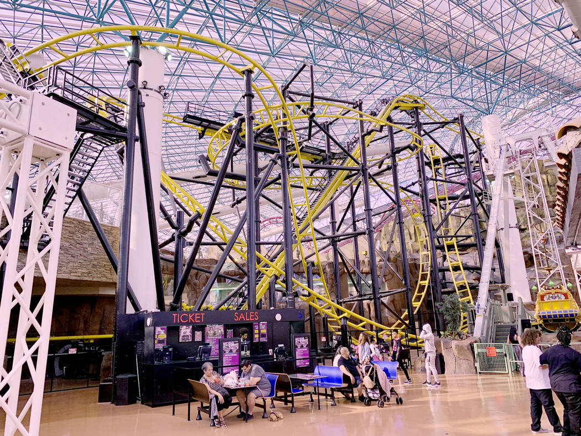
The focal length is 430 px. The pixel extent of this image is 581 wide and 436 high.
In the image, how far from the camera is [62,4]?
73.6 ft

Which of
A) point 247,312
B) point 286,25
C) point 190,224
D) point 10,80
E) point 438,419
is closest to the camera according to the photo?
point 438,419

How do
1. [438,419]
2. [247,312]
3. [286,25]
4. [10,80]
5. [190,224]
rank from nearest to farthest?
[438,419] → [10,80] → [247,312] → [190,224] → [286,25]

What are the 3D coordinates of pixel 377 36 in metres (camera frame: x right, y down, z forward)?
(5.74, -11.97, 28.28)

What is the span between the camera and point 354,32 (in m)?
28.4

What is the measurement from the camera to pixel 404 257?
16984mm

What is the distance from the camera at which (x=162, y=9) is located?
24578 mm

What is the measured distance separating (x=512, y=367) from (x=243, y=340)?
7.99 m

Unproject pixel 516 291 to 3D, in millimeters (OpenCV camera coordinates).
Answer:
(11255, 3678, 21391)

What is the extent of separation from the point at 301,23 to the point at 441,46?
12150 millimetres

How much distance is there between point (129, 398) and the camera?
32.1ft

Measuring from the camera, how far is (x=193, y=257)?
12.3m

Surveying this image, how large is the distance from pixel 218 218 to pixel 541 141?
35.2 metres

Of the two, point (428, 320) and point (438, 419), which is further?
point (428, 320)

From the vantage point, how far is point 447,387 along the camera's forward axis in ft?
35.0

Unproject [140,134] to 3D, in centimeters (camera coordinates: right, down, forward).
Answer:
(-418, -232, 1199)

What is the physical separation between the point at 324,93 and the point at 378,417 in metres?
31.9

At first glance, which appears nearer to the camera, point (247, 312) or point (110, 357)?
point (247, 312)

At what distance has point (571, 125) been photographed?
6.45m

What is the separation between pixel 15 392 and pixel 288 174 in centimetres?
1163

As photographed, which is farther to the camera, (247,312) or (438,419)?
(247,312)

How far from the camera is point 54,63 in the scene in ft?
34.3

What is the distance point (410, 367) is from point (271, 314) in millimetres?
7415
